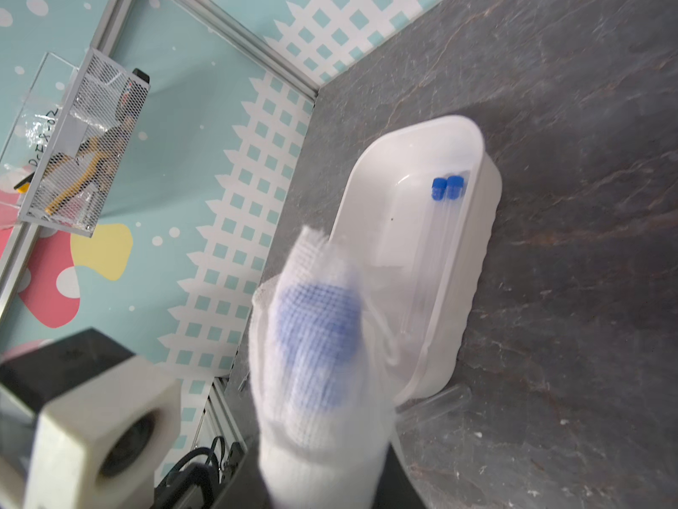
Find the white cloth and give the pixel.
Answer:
(313, 353)

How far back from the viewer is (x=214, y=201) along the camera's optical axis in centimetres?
64.3

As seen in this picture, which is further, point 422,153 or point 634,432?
point 422,153

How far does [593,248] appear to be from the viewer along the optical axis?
21.6 centimetres

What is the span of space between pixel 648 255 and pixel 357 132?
404mm

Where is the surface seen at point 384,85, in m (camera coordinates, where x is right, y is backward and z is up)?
(0.075, -0.478, 0.265)

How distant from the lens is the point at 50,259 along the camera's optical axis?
1.576 feet

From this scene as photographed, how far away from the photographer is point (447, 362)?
247 mm

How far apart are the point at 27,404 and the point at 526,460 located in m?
0.27

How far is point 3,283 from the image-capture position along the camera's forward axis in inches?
17.16

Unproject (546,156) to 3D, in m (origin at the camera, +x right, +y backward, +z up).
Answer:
(0.176, -0.257, 0.079)

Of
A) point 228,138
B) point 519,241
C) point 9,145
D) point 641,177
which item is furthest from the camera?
point 228,138

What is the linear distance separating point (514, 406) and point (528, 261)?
0.344ft

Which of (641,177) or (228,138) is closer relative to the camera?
(641,177)

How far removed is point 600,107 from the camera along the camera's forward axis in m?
0.24

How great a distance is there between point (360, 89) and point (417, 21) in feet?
0.42

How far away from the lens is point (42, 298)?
47.9 cm

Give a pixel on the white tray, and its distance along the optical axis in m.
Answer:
(465, 227), 0.224 m

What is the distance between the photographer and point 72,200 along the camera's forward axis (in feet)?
1.28
